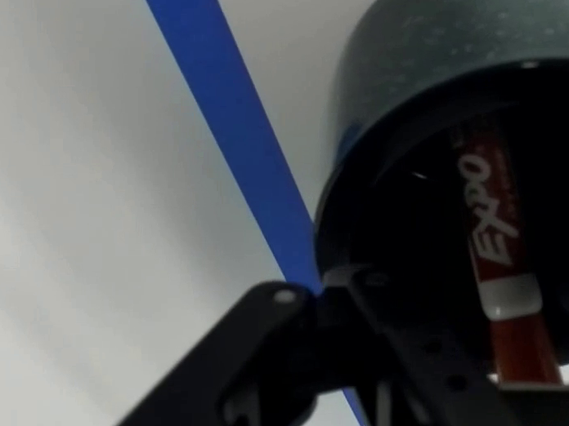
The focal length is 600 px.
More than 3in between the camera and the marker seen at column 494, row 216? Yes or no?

Yes

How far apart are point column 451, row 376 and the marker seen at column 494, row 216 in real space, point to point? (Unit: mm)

I'd say 85mm.

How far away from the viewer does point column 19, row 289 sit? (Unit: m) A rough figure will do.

It's 0.31m away.

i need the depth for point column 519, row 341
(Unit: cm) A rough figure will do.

16cm.

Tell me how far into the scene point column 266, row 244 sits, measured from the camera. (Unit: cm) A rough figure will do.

It's 28cm away.

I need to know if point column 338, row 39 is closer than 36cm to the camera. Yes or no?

Yes

